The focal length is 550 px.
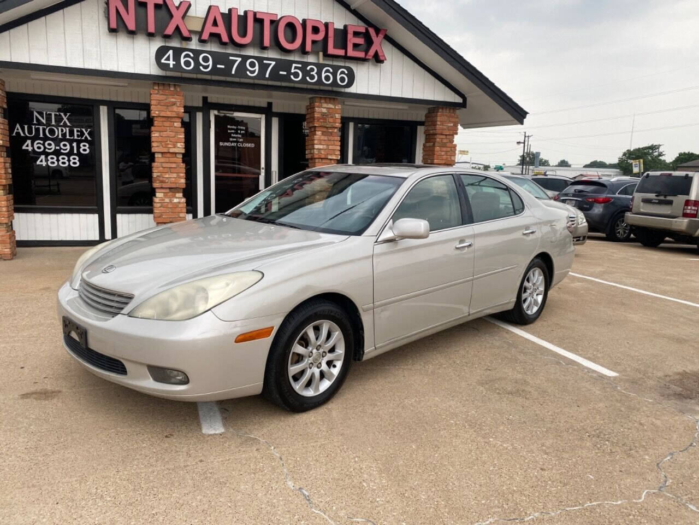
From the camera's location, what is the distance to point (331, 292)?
11.6 ft

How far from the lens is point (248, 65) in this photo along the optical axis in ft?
27.4

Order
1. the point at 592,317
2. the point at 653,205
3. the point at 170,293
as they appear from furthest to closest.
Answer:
1. the point at 653,205
2. the point at 592,317
3. the point at 170,293

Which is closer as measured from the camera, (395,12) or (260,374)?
(260,374)

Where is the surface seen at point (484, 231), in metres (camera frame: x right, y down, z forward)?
(1.17, -0.27, 4.79)

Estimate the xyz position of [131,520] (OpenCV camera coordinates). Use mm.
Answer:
(-983, 1165, 2477)

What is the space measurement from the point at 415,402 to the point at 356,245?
1.16m

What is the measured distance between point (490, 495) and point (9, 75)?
9.16 m

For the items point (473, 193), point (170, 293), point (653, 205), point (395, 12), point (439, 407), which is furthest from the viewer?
point (653, 205)

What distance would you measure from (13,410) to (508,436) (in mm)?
3074

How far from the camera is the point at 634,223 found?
1243 centimetres

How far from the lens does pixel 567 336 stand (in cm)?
539

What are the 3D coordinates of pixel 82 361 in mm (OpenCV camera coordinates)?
(-1631, 605, 3346)

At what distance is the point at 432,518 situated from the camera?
260 cm

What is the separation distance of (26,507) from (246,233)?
83.3 inches

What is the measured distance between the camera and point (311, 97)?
9422 mm

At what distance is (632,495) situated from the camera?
9.30ft

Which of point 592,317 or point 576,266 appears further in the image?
point 576,266

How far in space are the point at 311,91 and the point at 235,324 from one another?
7.03 metres

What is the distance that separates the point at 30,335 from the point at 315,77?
5884 mm

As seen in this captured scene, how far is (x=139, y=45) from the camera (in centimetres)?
796

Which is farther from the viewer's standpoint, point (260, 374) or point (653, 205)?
point (653, 205)

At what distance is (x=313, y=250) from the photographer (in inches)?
139
